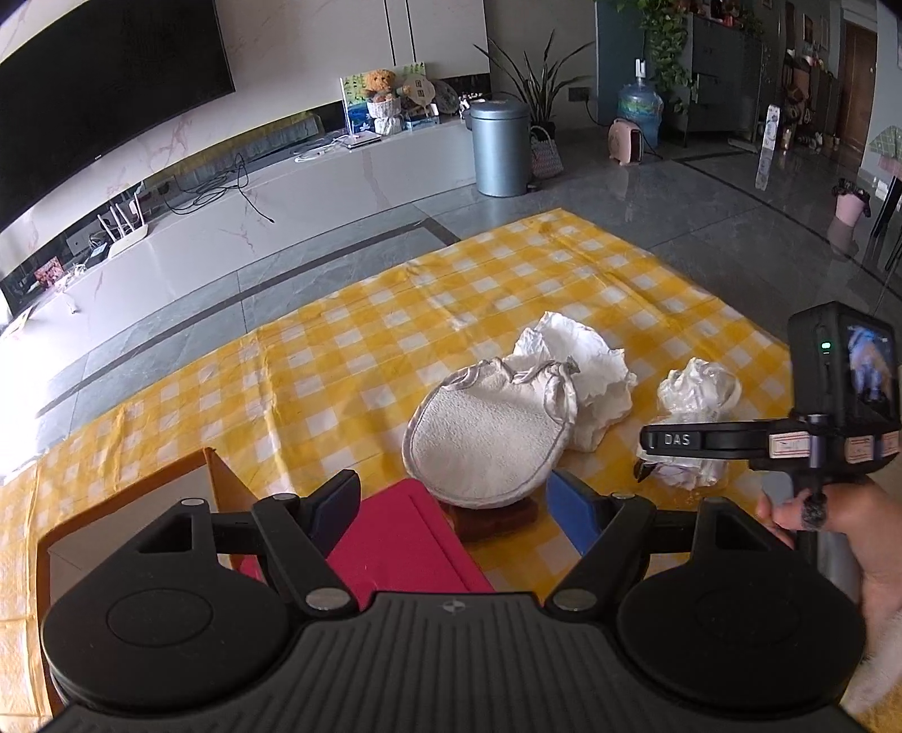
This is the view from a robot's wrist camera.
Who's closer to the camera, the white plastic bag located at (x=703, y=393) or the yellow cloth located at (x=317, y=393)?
the white plastic bag
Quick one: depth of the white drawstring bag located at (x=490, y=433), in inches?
approximately 13.0 inches
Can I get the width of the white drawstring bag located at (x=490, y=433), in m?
approximately 0.134 metres
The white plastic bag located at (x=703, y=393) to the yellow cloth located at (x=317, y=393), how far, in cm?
approximately 37.2 centimetres
